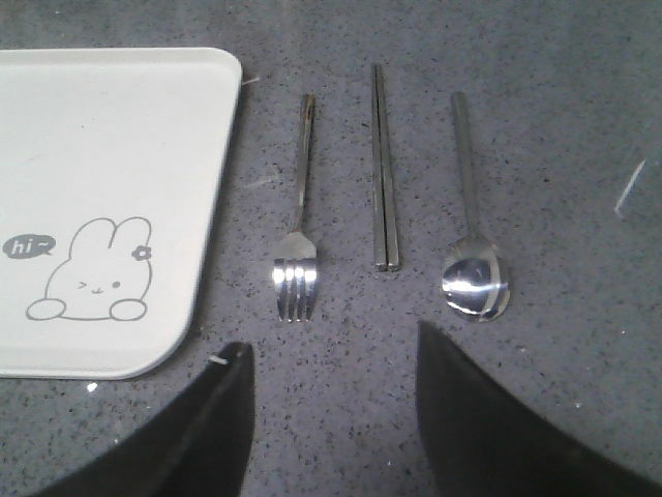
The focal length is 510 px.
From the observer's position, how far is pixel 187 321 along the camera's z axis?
26.7cm

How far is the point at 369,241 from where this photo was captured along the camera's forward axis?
12.05 inches

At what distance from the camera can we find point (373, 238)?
0.30 m

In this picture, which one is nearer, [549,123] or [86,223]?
[86,223]

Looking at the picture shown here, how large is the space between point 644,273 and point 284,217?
0.679 feet

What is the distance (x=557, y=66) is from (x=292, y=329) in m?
0.29

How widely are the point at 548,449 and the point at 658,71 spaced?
405 mm

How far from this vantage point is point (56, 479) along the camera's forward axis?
0.24m

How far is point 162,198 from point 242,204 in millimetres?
52

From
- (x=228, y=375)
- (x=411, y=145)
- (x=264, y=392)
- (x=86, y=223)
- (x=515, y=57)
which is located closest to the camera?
(x=228, y=375)

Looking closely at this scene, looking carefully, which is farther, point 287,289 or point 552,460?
point 287,289

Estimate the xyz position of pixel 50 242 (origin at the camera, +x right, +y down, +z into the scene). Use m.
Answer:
(-0.169, 0.004, 0.313)

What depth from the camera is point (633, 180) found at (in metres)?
0.32

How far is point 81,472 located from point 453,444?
0.06 meters

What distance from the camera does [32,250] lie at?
0.31 metres

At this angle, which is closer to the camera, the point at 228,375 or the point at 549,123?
the point at 228,375

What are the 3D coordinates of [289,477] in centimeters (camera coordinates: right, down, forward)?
(-1.8, 11.0, 23.3)

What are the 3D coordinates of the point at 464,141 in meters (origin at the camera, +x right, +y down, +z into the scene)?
(0.092, -0.064, 0.344)

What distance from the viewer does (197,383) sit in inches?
3.64

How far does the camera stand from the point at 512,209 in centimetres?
31.3

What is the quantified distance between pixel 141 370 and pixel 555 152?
28.4 centimetres

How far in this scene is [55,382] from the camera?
26.5 centimetres

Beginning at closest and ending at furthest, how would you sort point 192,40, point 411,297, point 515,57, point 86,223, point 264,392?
point 264,392 → point 411,297 → point 86,223 → point 515,57 → point 192,40
